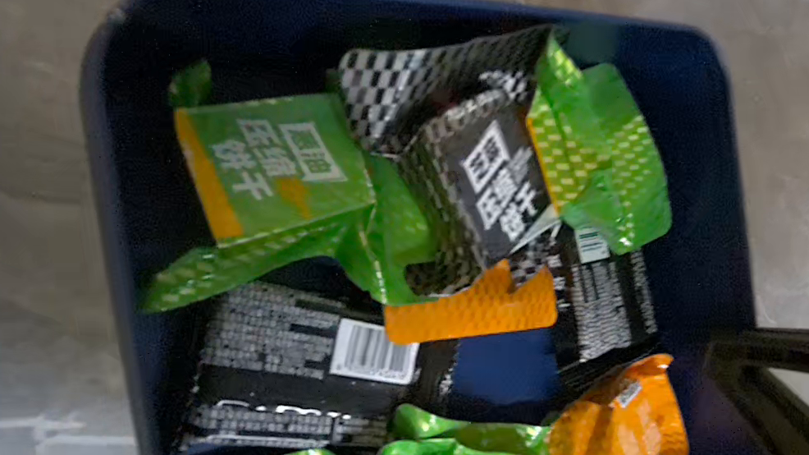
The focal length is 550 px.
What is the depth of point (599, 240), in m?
0.204
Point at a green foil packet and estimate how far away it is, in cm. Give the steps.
Pixel: (591, 136)
Opposite edges: (557, 43), (631, 250)
Apparent size = √((631 − 557)² + (250 − 43)²) = 220 px
True size ≈ 7.4 cm
Depth = focal length × true size / apparent size = 550 × 7.4 / 220 = 18.5 cm
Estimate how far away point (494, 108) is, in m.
0.159
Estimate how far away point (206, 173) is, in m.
0.129
